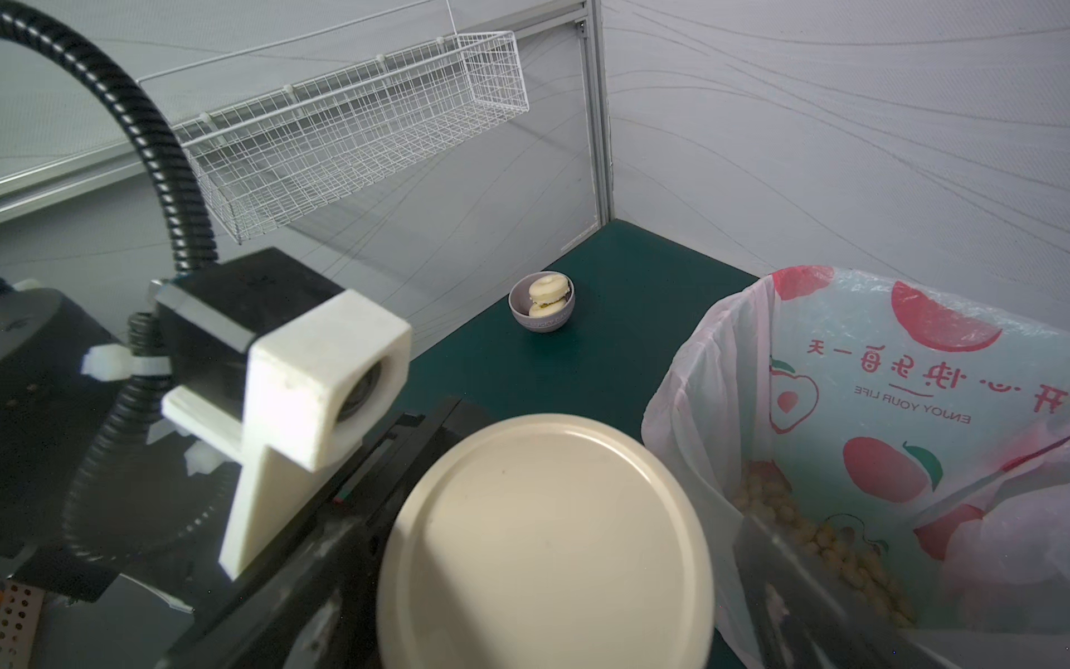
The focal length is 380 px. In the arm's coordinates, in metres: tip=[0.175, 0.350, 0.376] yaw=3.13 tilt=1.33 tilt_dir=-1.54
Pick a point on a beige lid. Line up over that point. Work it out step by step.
Beige lid: at (545, 543)
Where the gripper would land: (550, 539)
Offset right in the picture ≈ 0.000 m
Offset up in the picture ≈ -0.003 m
Picture right, in the arm's axes = (cos(yaw), sin(yaw)) = (cos(3.13), sin(3.13)) = (-1.000, 0.012)
Picture up, in the arm's axes = (-sin(yaw), cos(yaw)) = (-0.012, -1.000)
Move = offset right × picture right + offset up × picture up = 0.000 × (-1.000, 0.012) + (-0.003) × (-0.012, -1.000) = (0.000, 0.003) m
New position = tip + move = (0.175, 0.350) + (0.000, 0.003) = (0.175, 0.353) m
Length of the move = √(0.000² + 0.003²) = 0.003 m
Lined up already (within 0.02 m)? 0.003 < 0.02, so yes
